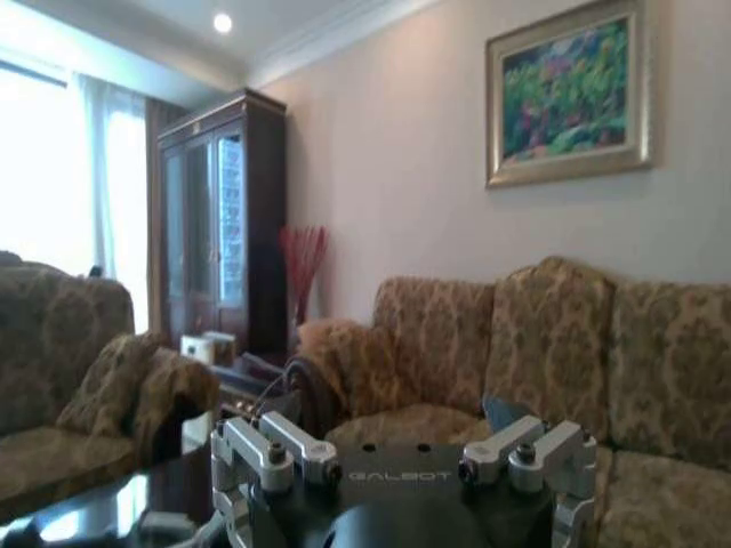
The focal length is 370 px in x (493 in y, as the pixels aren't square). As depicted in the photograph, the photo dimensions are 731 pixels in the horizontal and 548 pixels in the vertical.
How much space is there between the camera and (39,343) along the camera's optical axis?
1727mm

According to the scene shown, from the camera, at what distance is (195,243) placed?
137.91 inches

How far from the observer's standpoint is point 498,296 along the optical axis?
1915 millimetres

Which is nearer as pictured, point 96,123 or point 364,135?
point 364,135

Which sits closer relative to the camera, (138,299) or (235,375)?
(235,375)

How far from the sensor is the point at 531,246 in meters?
2.062

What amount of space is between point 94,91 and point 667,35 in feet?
14.857

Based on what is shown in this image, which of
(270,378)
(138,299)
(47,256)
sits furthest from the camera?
(138,299)

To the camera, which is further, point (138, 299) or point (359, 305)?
point (138, 299)

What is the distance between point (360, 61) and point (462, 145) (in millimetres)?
1007

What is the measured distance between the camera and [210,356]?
2621mm

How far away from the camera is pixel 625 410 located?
149.0cm

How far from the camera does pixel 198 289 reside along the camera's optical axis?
11.367ft

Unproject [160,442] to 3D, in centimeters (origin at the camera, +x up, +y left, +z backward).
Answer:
(-51.2, 87.0, -155.2)

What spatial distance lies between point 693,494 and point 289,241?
252.4 cm

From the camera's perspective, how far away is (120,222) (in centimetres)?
378.8

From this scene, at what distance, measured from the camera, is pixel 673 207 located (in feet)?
5.555

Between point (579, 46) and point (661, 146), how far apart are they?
1.795ft

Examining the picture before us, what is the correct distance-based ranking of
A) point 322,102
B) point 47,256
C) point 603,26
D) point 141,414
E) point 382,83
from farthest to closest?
point 47,256, point 322,102, point 382,83, point 603,26, point 141,414

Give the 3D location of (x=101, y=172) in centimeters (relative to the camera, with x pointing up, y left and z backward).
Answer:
(79.2, 263.3, -365.0)

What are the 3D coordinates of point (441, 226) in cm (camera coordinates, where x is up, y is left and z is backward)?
(25.7, -47.4, -239.1)

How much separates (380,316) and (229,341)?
4.050 ft

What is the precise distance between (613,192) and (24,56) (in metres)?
4.612
